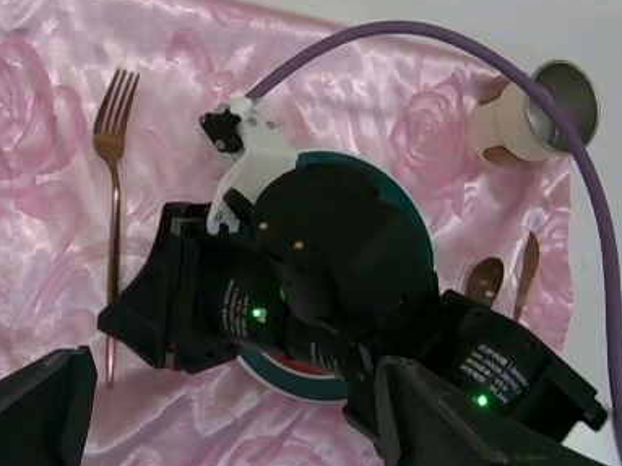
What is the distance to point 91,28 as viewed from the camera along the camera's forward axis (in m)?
0.46

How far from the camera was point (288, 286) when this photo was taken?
0.941ft

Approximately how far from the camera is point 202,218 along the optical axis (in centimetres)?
35.5

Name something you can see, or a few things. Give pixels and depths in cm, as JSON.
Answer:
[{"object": "fork", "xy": [116, 195], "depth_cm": 45.4}, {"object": "knife", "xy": [528, 265], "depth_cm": 60.0}]

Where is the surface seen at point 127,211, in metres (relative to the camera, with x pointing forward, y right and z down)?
(0.457, -0.133, -0.015)

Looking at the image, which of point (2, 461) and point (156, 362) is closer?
point (2, 461)

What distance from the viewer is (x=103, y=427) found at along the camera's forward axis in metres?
0.42

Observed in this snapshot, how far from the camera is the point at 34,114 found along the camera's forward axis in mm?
435

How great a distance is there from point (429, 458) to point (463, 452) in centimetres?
1.9

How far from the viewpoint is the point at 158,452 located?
1.449 ft

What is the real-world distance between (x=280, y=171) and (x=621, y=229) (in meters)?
0.47

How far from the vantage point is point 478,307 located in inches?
11.93

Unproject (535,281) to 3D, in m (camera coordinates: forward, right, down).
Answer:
(0.605, 0.206, 0.046)

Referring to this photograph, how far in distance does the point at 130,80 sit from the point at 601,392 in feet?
1.79

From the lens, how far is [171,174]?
475mm

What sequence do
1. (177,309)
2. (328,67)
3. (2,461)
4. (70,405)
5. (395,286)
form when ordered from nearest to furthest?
(2,461)
(70,405)
(395,286)
(177,309)
(328,67)

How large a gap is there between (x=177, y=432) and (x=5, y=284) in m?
0.16

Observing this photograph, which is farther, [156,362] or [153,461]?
[153,461]
